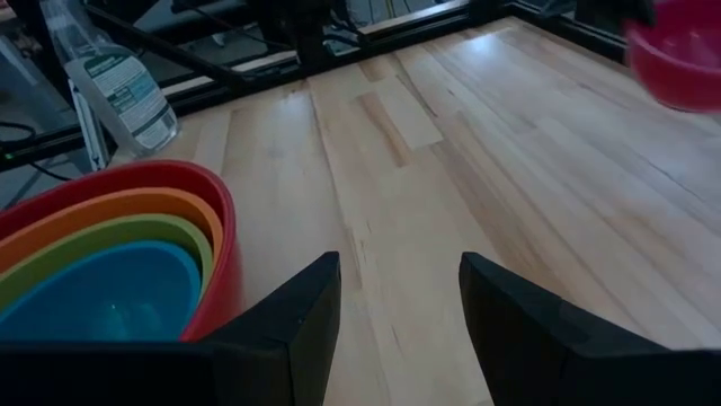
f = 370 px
<question>Say the depth of the spray bottle seen at 113,84. Measure in millimeters. Reply in plain English.</question>
<answer>Depth: 488 millimeters.</answer>
<question>Depth to point 108,90, please. Measure in millimeters. Reply in plain English.</question>
<answer>Its depth is about 485 millimeters.</answer>
<question>is point 546,338 nearer to camera compared to point 469,29
(Y/N)</question>
<answer>Y</answer>
